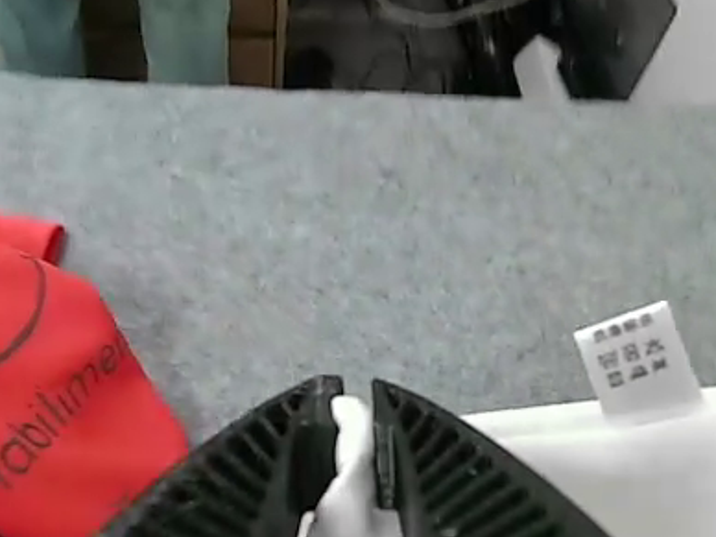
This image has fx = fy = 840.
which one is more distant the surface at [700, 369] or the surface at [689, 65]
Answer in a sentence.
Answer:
Measured from the camera, the farther of the surface at [700, 369] and the surface at [689, 65] is the surface at [689, 65].
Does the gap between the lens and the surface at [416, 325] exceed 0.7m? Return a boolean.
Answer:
false
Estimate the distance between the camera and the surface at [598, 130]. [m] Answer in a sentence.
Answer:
The surface at [598, 130] appears at a camera distance of 0.581m.
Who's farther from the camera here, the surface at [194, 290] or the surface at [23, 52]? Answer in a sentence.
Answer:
Between the surface at [194, 290] and the surface at [23, 52], the one lying at greater depth is the surface at [23, 52].
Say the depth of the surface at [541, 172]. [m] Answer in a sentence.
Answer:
The surface at [541, 172] lies at roughly 0.552m from the camera.
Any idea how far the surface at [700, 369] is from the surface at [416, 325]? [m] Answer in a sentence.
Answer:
A string stretched from the surface at [700, 369] to the surface at [416, 325] would measure 0.168m.
